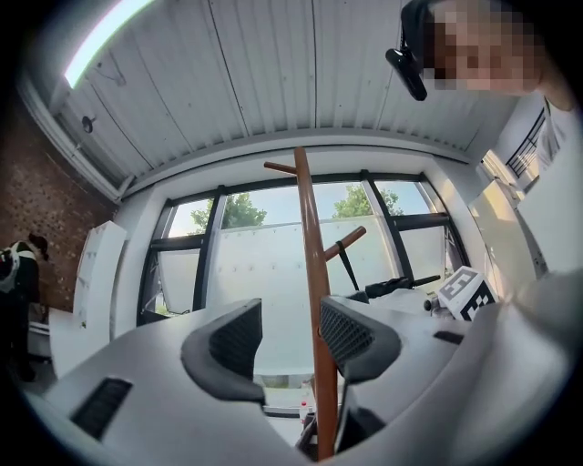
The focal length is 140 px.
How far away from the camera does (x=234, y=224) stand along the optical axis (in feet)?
4.412

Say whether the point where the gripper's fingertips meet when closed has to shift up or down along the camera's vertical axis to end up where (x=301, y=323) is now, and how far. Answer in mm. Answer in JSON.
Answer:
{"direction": "down", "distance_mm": 618}

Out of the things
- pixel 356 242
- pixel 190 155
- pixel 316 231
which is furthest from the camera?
pixel 190 155

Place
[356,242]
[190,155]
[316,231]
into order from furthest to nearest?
[190,155]
[356,242]
[316,231]

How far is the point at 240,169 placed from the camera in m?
1.317

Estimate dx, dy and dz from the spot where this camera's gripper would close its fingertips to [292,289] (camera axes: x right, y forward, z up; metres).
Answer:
(0.000, 0.904, -0.392)

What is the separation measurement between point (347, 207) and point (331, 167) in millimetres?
457

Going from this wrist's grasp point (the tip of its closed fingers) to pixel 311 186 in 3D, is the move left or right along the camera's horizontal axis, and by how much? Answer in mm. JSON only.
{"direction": "right", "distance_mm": 32}

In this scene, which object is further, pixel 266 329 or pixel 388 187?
pixel 388 187

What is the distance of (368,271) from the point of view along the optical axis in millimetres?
1014

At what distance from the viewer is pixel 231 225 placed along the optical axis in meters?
1.346

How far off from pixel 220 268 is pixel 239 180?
0.961 m

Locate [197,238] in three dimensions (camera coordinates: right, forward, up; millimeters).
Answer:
(-945, 1211, -64)

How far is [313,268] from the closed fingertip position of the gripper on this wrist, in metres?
0.093

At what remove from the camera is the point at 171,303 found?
3.692 feet

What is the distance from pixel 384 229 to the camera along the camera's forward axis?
1104 millimetres

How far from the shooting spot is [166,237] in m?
1.408

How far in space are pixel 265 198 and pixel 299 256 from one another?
0.737 m

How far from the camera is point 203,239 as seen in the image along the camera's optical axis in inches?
45.90

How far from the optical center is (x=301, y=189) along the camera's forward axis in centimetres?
26.8

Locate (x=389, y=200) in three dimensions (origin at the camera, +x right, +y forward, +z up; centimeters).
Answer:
(107.6, 130.7, 35.2)

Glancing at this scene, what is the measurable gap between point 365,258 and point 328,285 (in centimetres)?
105.0

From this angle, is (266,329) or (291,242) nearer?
(266,329)

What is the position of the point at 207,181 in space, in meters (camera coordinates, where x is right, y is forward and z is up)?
(-0.982, 1.392, 0.594)

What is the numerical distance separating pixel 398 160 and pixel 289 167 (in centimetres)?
163.6

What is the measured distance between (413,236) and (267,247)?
142.7 centimetres

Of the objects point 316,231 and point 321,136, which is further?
point 321,136
